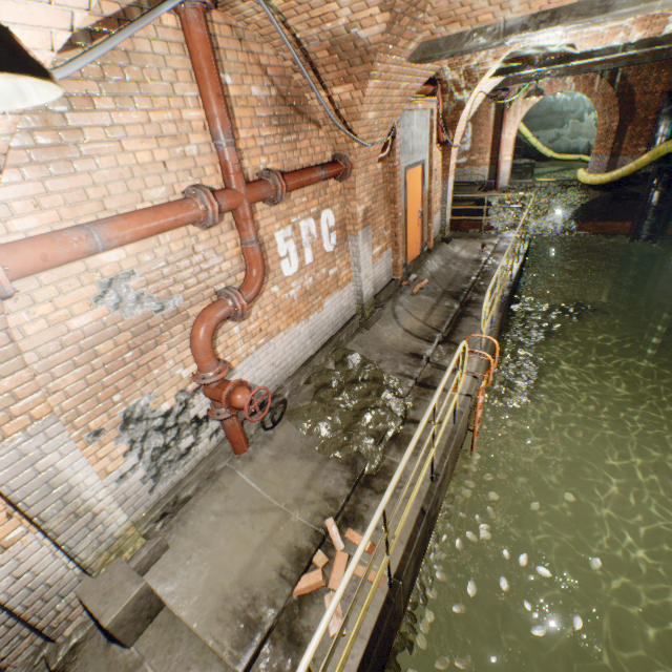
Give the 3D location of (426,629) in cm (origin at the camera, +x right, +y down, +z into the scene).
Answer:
(102, 331, 379)

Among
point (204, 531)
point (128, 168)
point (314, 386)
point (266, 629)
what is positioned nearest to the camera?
point (128, 168)

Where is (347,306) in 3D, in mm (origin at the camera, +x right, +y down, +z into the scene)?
(200, -542, 6086)

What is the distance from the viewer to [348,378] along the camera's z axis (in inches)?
209

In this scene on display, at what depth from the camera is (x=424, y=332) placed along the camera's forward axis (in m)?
6.62

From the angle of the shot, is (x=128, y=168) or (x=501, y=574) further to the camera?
(x=501, y=574)

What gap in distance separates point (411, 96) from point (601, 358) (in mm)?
13481

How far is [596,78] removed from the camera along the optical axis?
13.3 m

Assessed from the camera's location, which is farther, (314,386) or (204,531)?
(314,386)

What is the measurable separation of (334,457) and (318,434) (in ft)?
1.29

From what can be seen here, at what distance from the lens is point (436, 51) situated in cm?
382

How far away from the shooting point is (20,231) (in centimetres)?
218

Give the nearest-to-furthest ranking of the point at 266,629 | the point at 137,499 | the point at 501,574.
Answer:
the point at 266,629, the point at 137,499, the point at 501,574

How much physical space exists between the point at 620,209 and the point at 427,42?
1392 centimetres

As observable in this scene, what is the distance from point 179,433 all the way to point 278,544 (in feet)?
5.08

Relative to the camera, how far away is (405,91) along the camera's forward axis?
4.74m

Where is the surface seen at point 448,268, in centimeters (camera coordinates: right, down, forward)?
(304, -183, 906)

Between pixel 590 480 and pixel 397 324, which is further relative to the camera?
pixel 590 480

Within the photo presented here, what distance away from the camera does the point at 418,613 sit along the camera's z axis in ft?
16.3

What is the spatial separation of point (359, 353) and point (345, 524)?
2850 mm

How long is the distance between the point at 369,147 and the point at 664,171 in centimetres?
1329

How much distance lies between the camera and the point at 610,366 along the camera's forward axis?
42.9ft

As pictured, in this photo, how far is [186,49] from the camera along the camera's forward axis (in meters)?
2.87
